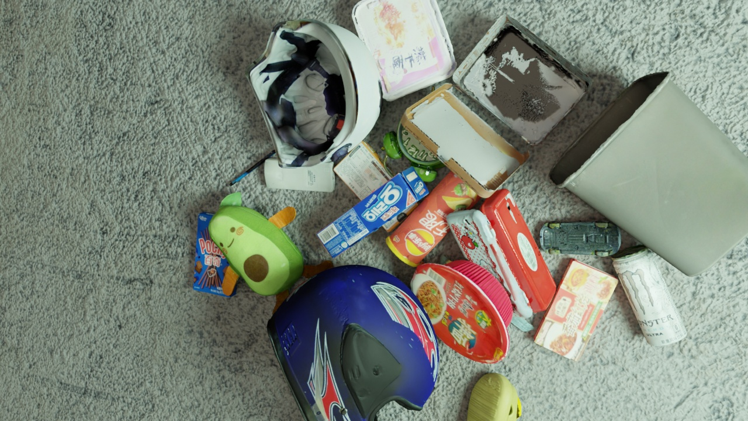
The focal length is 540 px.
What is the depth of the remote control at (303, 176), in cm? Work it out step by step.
Edge pixels: (264, 173), (335, 177)
Physical size across the view ~ 13.1 cm
Apparent size = sqrt((335 - 264)**2 + (177 - 173)**2) = 71 px
Distance = focal length * physical size / apparent size = 540 * 13.1 / 71 = 99.6 cm
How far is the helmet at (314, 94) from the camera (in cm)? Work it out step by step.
Edge pixels: (314, 19), (314, 165)
Physical size across the view ~ 23.9 cm
Apparent size = 165 - 19 = 146 px
Distance = focal length * physical size / apparent size = 540 * 23.9 / 146 = 88.4 cm
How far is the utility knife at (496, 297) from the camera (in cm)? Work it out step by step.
Edge pixels: (457, 260), (532, 329)
Physical size across the view ~ 17.4 cm
Apparent size = sqrt((532 - 457)**2 + (329 - 260)**2) = 102 px
Distance = focal length * physical size / apparent size = 540 * 17.4 / 102 = 92.1 cm
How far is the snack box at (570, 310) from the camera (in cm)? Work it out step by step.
Edge pixels: (595, 268), (555, 353)
Physical size across the view ~ 15.2 cm
Apparent size = sqrt((595 - 555)**2 + (353 - 268)**2) = 94 px
Distance = focal length * physical size / apparent size = 540 * 15.2 / 94 = 87.3 cm
